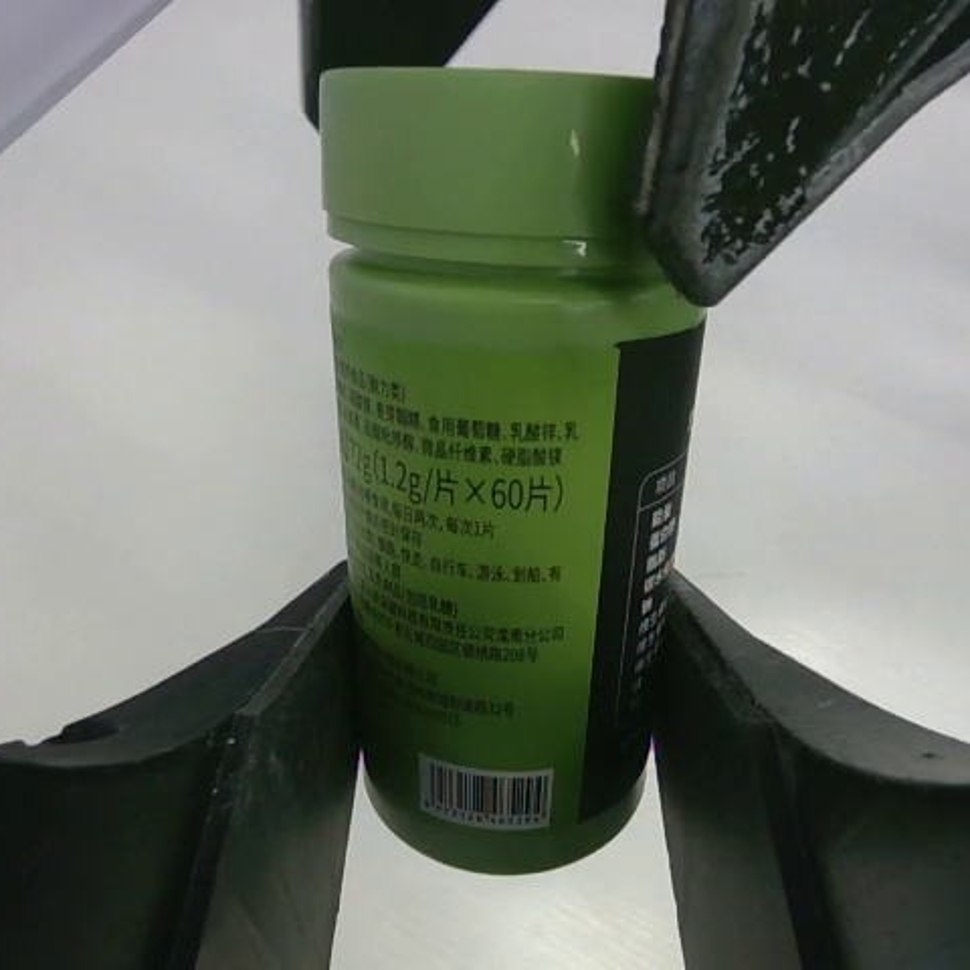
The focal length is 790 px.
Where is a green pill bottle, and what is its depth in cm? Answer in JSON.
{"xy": [516, 342], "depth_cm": 8.3}
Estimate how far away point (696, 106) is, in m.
0.063
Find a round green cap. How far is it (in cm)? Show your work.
Pixel: (447, 162)
Opposite edges: (479, 259), (487, 71)
Span in the image = √((487 − 479)² + (259 − 71)²) = 188 px
Physical span ≈ 1.7 cm
Distance = focal length × physical span ÷ span in the image = 790 × 1.7 ÷ 188 = 7.1 cm
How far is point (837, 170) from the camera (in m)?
0.072
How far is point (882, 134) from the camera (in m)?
0.073
